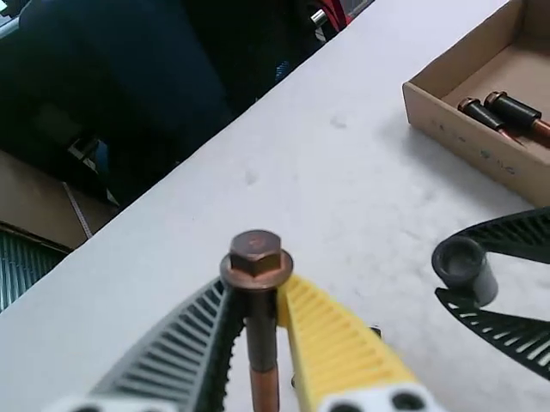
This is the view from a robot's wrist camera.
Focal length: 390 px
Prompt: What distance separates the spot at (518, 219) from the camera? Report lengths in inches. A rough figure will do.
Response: 6

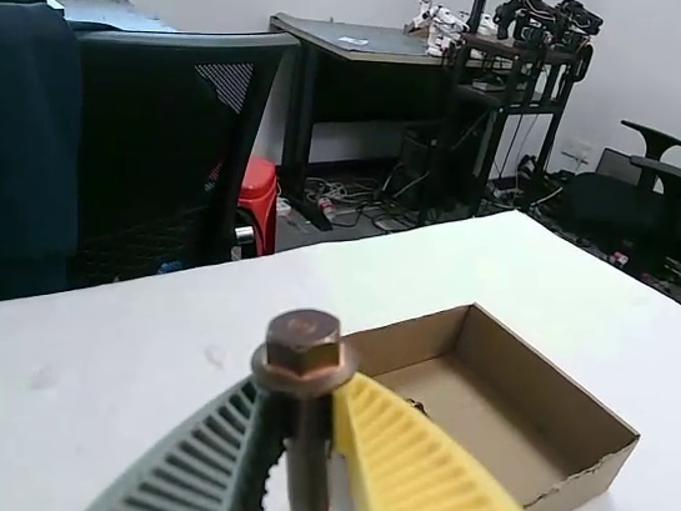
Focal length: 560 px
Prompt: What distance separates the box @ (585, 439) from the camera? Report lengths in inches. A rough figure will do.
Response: 15

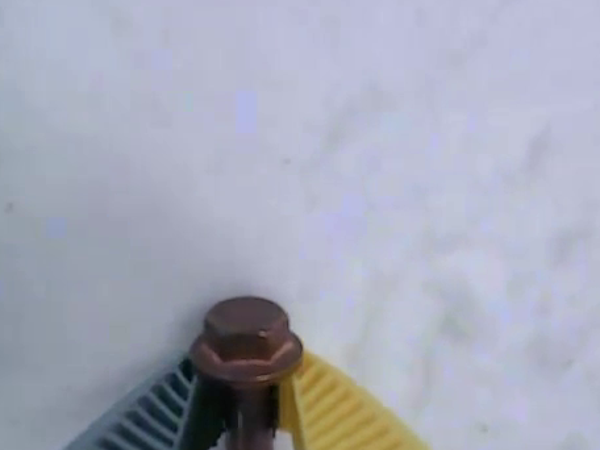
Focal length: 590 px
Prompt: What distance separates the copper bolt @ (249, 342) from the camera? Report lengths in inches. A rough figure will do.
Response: 4

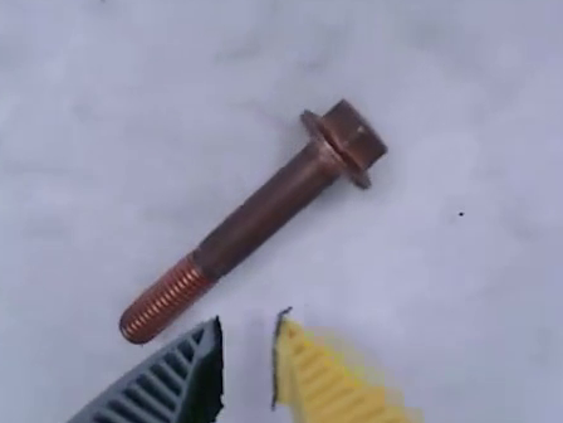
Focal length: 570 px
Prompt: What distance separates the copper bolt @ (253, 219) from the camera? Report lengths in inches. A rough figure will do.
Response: 5

